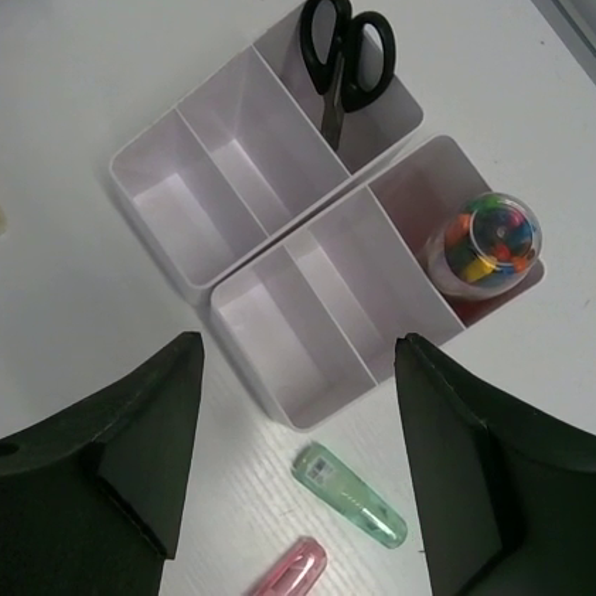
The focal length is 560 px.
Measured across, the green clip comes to 1.0 in.
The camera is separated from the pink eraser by 13.5 in.
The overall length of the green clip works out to 3.5 in.
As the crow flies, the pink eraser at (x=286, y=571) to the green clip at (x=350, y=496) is 2.3 in.
